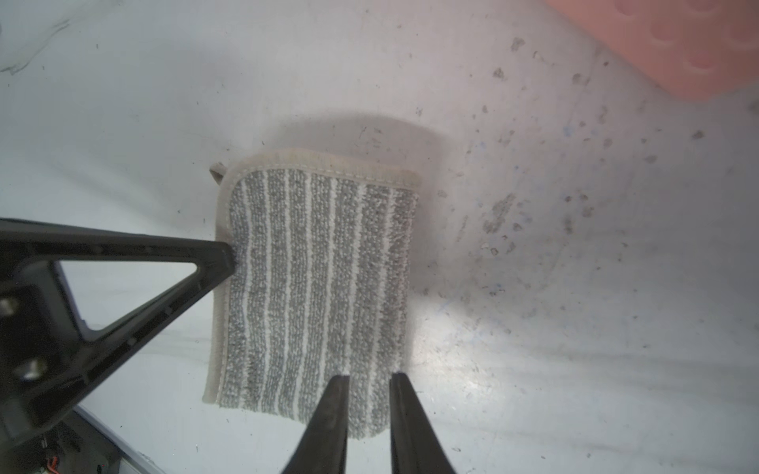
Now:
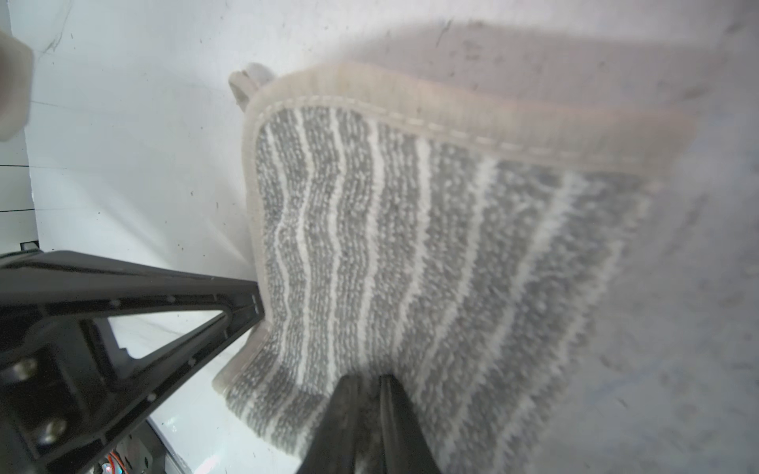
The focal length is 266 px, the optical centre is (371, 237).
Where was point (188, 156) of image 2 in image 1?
[176, 182]
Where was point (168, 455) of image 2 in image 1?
[125, 459]
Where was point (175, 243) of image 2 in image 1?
hidden
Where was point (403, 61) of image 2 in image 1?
[341, 143]
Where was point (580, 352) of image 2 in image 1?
[429, 291]
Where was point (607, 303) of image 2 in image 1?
[437, 265]
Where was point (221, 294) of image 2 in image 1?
moved
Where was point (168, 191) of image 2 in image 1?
[152, 208]
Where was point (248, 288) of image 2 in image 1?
moved
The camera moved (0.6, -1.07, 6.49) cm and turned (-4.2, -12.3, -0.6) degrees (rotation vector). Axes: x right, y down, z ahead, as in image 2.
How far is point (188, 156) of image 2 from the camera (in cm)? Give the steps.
In image 1: (176, 182)
Lens distortion: small
Without the rotation = (176, 182) rotated by (4.2, 12.3, 0.6) degrees = (251, 168)
Disparity in x = 251 - 188 = 63 px
Pixels from centre = 251 - 371 = -120 px
Depth = (focal length × move right - pixels from centre × move ahead) / disparity = (266 × 0.6 - (-120) × 6.49) / 63 = (159.6 - (-778.8)) / 63 = 938.4 / 63 = 14.9 cm
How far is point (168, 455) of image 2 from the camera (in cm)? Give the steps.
In image 1: (125, 459)
Lens distortion: small, but non-square pixels can throw off triangulation
Depth ≈ 22.5 cm
